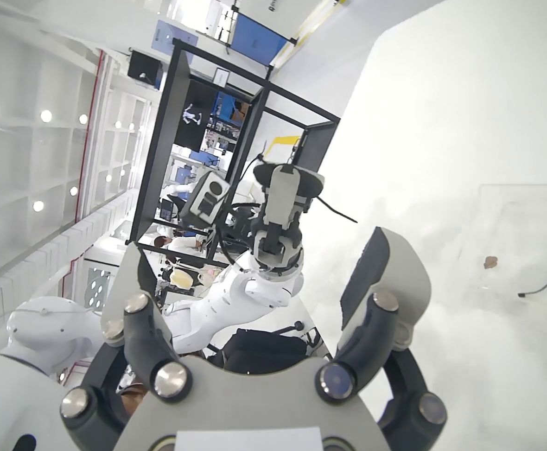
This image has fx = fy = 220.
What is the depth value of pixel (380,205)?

36.8 cm

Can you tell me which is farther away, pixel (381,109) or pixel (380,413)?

pixel (381,109)

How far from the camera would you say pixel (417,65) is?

36.3 cm

